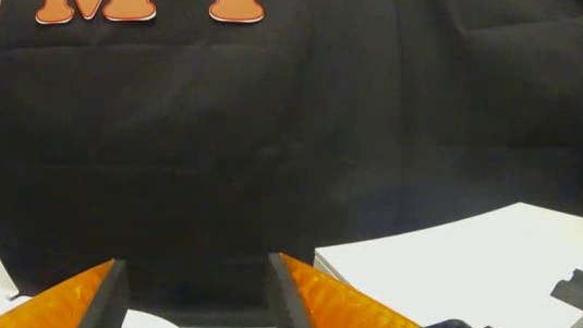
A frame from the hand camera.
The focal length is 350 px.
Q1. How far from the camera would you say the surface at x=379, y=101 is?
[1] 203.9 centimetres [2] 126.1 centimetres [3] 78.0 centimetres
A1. [2]

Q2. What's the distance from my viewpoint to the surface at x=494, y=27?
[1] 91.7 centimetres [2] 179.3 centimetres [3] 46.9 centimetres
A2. [1]

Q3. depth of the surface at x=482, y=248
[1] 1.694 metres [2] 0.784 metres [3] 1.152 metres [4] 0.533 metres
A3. [4]

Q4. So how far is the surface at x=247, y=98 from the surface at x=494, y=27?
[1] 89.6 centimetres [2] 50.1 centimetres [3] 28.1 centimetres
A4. [1]

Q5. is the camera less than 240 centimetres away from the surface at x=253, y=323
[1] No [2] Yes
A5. [2]

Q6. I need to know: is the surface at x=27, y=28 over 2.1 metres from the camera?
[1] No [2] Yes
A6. [1]

